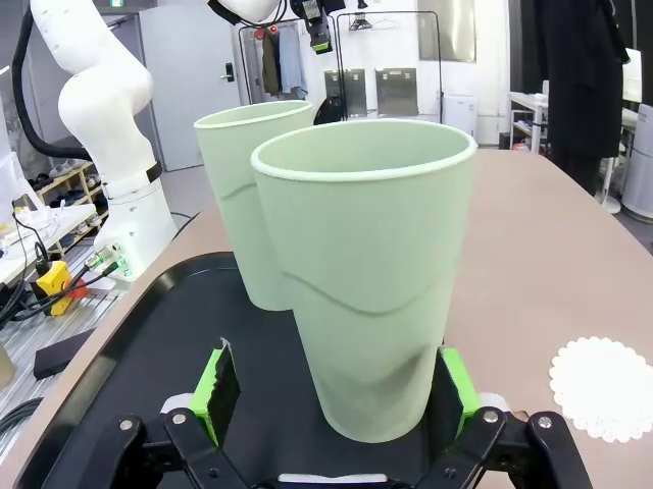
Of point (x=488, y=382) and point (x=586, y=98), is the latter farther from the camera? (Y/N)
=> Y
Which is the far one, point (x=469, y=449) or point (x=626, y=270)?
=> Point (x=626, y=270)
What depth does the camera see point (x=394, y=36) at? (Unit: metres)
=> Around 3.211 m
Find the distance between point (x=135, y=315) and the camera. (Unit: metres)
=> Around 0.297 m
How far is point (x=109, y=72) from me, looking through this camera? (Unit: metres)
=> Around 0.462 m
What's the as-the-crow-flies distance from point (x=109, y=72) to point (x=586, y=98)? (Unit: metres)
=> Around 1.921 m
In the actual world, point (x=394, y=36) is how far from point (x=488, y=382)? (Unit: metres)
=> Around 3.786 m
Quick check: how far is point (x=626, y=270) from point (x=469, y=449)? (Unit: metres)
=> Around 0.354 m
